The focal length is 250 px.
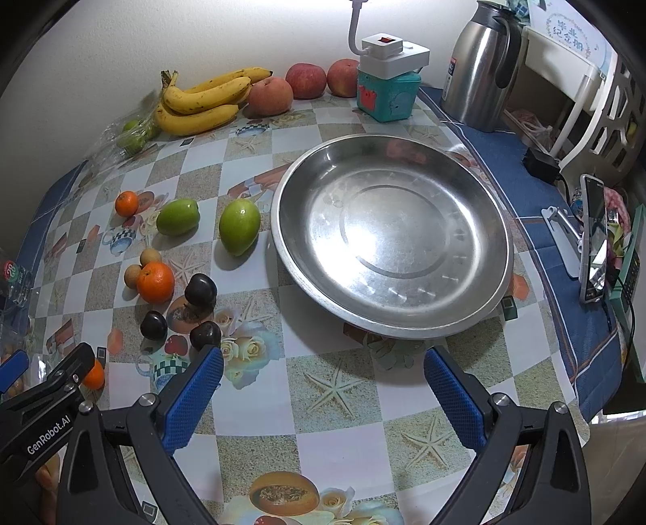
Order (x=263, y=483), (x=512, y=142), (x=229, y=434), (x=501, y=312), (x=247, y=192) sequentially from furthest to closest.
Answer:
(x=512, y=142), (x=247, y=192), (x=501, y=312), (x=229, y=434), (x=263, y=483)

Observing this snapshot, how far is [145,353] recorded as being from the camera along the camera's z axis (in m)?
0.187

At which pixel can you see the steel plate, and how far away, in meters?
(491, 210), 0.215 meters

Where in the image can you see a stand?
[569,250]

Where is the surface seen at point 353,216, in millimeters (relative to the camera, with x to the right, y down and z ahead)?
(33, -62, 244)

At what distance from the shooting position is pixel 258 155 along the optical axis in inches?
11.37

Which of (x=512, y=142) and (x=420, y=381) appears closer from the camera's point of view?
(x=420, y=381)

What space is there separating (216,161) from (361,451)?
0.364 meters

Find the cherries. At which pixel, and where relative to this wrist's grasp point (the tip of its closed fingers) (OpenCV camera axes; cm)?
(201, 289), offset (-10.4, -2.7, 6.4)

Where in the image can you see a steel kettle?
[487,61]

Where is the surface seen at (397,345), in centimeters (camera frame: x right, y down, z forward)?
(6.2, 5.5, 18.9)

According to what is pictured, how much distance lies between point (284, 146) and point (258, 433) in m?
0.326

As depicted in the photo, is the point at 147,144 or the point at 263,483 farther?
the point at 147,144

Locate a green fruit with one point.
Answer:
(239, 226)

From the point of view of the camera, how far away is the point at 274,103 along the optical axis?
12.24 inches

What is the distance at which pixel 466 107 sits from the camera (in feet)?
1.037

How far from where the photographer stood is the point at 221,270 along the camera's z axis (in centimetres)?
22.3

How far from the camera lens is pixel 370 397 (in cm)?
17.3

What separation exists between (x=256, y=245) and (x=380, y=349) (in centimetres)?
14.9

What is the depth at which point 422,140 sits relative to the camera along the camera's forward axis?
0.997ft

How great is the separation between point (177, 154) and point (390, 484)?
0.484 metres

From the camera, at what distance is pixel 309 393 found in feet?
0.578

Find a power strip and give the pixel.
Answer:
(397, 62)
